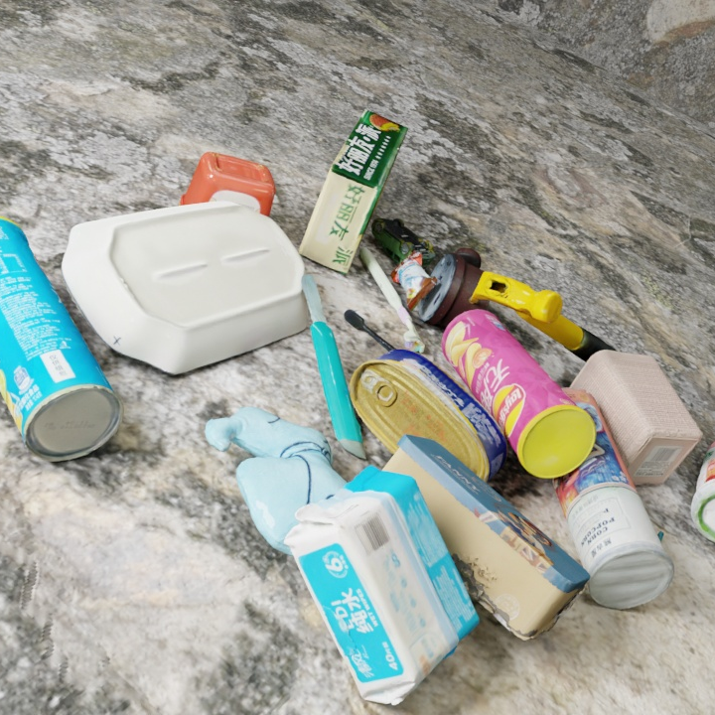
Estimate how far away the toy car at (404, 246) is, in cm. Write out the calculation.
Edges: (372, 221), (431, 266)
Physical span across the line of sight ≈ 9.0 cm
Span in the image = √((431 - 372)² + (266 - 221)²) = 74 px
Focal length ≈ 910 px
Distance = focal length · physical span / span in the image = 910 · 9.0 / 74 = 110.7 cm
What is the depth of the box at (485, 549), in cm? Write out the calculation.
Edges: (388, 461), (562, 612)
Physical span across the line of sight ≈ 17.5 cm
Span in the image = √((562 - 388)² + (612 - 461)²) = 230 px
Distance = focal length · physical span / span in the image = 910 · 17.5 / 230 = 69.2 cm
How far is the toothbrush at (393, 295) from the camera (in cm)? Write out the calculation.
Edges: (364, 244), (418, 353)
Physical span across the line of sight ≈ 13.4 cm
Span in the image = √((418 - 364)² + (353 - 244)²) = 122 px
Distance = focal length · physical span / span in the image = 910 · 13.4 / 122 = 100.0 cm
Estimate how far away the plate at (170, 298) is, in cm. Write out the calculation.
Edges: (61, 272), (304, 272)
Physical span across the line of sight ≈ 22.0 cm
Span in the image = 304 - 61 = 243 px
Distance = focal length · physical span / span in the image = 910 · 22.0 / 243 = 82.4 cm
